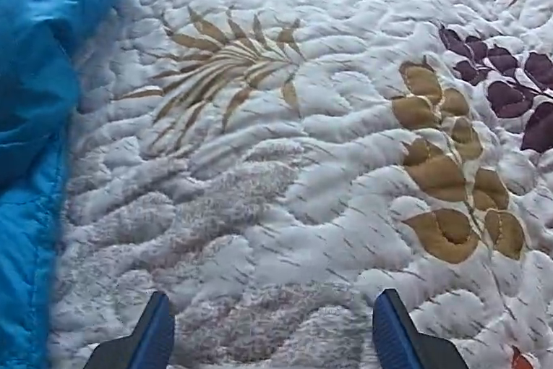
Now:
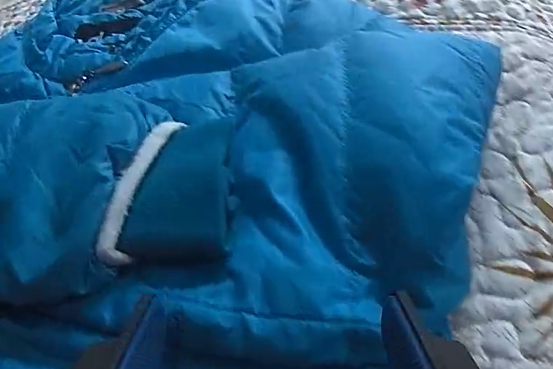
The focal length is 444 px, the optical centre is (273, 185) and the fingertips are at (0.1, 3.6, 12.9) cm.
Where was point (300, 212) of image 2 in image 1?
out of view
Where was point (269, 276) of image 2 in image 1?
out of view
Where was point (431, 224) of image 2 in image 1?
[12, 62]
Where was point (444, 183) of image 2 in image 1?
[19, 28]
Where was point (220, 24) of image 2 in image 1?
out of view
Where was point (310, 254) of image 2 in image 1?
out of view
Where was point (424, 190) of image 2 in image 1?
[7, 40]
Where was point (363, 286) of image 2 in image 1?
out of view
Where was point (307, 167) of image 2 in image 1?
out of view
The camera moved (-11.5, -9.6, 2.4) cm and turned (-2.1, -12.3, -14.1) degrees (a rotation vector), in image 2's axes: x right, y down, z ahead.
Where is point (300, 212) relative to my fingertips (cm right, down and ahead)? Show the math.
Same point in image 1: out of view, so can't triangulate
Depth by eye ≈ 18.0 cm
Right of the camera = (x − centre x) × depth / focal length = (300 − 273) × 18.0 / 444 = 1.1 cm
Down from the camera = (y − centre y) × depth / focal length = (212 − 185) × 18.0 / 444 = 1.1 cm
From the fingertips = (right, down, depth) − fingertips = (1.1, 1.1, 18.0) − (0.1, 3.6, 12.9) = (1.0, -2.5, 5.1) cm
Between the fingers? no
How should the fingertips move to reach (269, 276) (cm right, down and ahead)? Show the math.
Same point in image 1: out of view, so can't triangulate
Depth by eye ≈ 16.7 cm
Right of the camera = (x − centre x) × depth / focal length = (269 − 273) × 16.7 / 444 = -0.2 cm
Down from the camera = (y − centre y) × depth / focal length = (276 − 185) × 16.7 / 444 = 3.4 cm
From the fingertips = (right, down, depth) − fingertips = (-0.2, 3.4, 16.7) − (0.1, 3.6, 12.9) = (-0.3, -0.2, 3.8) cm
Between the fingers? no
